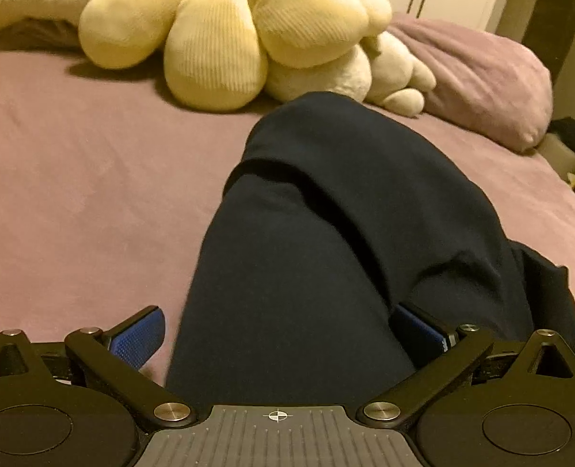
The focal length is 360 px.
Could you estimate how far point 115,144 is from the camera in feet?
1.08

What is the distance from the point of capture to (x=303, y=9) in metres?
0.39

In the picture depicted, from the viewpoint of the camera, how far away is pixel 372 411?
2.51 inches

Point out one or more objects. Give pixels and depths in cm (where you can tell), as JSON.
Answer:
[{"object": "yellow flower cushion", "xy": [227, 17], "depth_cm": 40.1}, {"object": "dark navy garment", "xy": [323, 241]}, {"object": "mauve bedspread", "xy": [37, 193], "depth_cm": 24.6}]

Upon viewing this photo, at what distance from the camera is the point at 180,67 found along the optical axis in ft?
1.38

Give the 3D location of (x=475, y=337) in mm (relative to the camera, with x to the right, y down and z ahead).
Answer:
(55, 30, 90)

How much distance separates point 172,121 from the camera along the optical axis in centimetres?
39.8

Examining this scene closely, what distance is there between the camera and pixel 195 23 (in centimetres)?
40.5

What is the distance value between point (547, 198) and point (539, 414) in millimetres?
636

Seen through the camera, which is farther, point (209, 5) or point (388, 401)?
point (209, 5)

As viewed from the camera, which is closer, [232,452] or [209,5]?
[232,452]

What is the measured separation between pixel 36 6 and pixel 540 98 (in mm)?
1102

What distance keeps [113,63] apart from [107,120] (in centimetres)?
15.0

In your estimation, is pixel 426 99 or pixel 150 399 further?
pixel 426 99

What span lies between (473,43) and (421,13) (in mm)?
1286

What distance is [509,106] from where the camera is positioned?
625 mm

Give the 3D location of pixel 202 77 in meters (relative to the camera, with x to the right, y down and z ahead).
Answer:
(-0.107, -0.198, 0.415)

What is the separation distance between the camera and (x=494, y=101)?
2.056 feet
